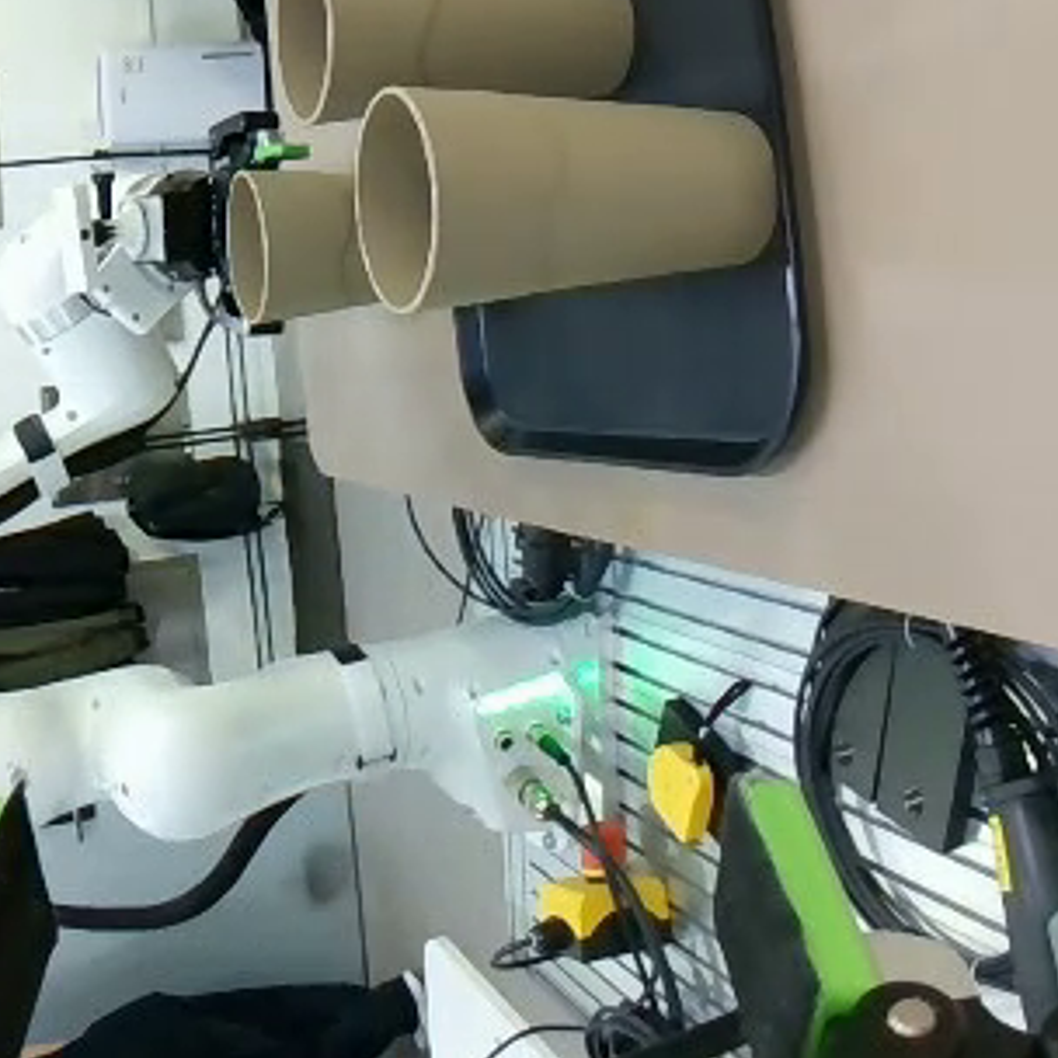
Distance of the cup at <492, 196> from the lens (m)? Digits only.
0.436
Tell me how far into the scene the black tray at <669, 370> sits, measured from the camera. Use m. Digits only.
0.585
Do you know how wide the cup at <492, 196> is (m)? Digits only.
0.070
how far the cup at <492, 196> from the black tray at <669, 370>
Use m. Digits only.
0.187
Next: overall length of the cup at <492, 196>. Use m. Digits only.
0.170
